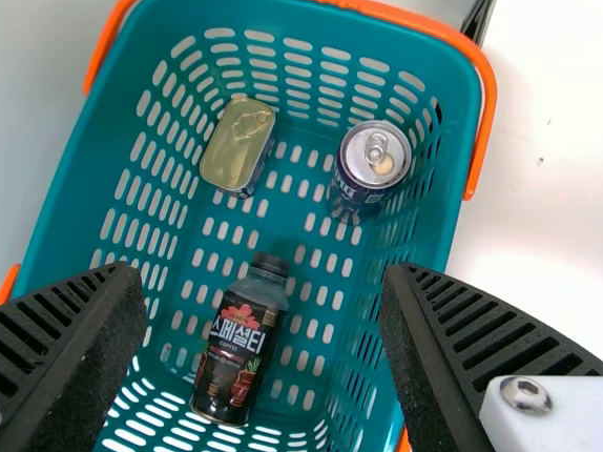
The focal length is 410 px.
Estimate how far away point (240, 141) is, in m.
0.432
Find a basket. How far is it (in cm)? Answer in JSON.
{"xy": [64, 217], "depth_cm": 27.8}
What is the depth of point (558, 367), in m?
0.076
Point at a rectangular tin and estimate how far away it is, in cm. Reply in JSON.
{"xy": [237, 143], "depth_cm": 43.2}
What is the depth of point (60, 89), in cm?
36.6
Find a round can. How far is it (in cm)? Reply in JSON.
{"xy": [373, 157], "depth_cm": 31.5}
